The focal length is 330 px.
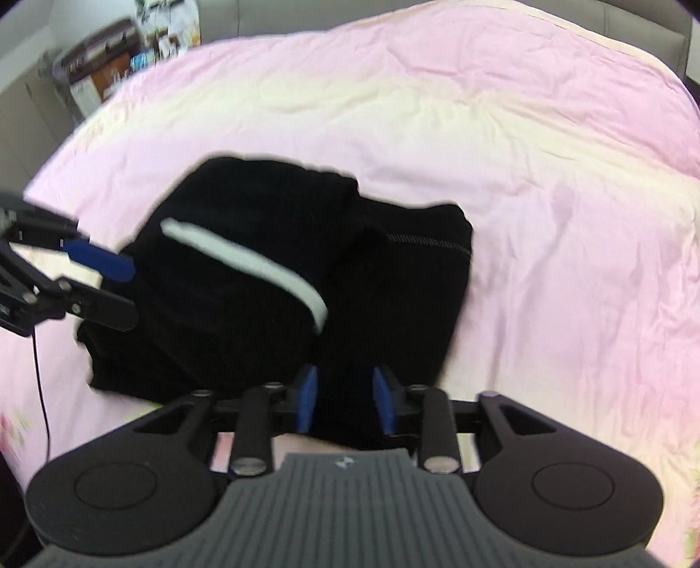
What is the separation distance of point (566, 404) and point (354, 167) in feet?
1.173

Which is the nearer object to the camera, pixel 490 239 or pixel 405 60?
pixel 490 239

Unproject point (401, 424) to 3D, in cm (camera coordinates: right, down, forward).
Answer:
(1.5, 3.6, 8.7)

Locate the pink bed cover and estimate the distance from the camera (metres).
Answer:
(547, 197), 0.334 metres

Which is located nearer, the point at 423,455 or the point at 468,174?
the point at 423,455

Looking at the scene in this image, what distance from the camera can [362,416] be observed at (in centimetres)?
19.6

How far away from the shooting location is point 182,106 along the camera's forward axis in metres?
0.606

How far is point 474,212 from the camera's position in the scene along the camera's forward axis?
33.3 cm

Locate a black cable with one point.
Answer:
(41, 394)

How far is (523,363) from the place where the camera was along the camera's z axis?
24.6 cm

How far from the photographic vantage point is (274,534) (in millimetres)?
39

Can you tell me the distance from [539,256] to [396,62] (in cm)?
52.4

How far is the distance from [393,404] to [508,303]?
228 mm

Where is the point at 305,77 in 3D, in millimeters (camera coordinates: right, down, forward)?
(-91, -462, 560)

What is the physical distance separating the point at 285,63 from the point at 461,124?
47.4 centimetres

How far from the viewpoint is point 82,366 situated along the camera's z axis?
0.281m

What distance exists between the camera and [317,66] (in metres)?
0.580

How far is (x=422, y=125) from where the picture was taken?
42.7 centimetres

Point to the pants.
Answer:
(285, 284)
